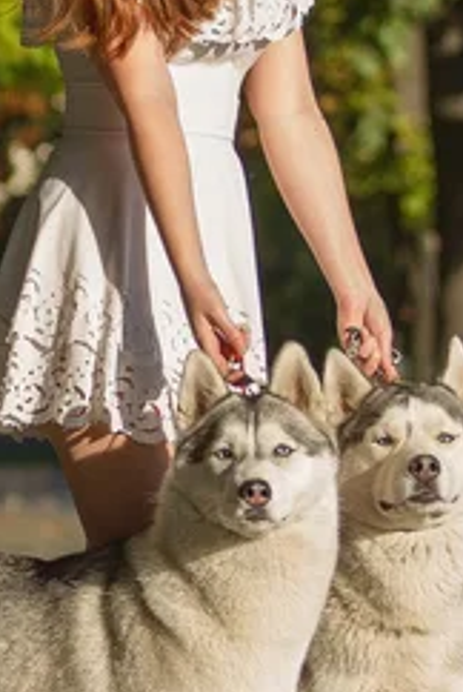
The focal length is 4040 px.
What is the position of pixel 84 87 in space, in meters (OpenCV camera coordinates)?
(-0.31, -0.54, 8.48)

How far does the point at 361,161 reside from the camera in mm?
48995

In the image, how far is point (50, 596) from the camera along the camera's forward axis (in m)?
8.27

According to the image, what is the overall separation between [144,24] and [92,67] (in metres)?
0.18

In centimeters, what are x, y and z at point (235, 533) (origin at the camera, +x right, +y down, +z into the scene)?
(1, 37, 800)

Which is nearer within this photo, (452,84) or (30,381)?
(30,381)

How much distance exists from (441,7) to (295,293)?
3885 centimetres

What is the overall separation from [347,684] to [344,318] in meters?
0.79

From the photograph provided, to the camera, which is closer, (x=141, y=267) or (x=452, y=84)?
(x=141, y=267)

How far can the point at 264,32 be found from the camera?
27.7 feet

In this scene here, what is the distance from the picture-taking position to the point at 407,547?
8.37 metres

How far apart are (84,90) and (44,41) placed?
20cm

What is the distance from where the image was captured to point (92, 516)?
337 inches

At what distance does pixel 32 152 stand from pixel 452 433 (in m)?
52.2

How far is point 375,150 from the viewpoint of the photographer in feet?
159

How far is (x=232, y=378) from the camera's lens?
8166 millimetres

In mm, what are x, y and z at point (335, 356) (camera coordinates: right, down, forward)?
(212, 20, 8217)

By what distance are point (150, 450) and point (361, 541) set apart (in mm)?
509

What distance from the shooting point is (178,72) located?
27.6ft

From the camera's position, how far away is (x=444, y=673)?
27.6 feet

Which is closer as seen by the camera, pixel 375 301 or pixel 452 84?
pixel 375 301
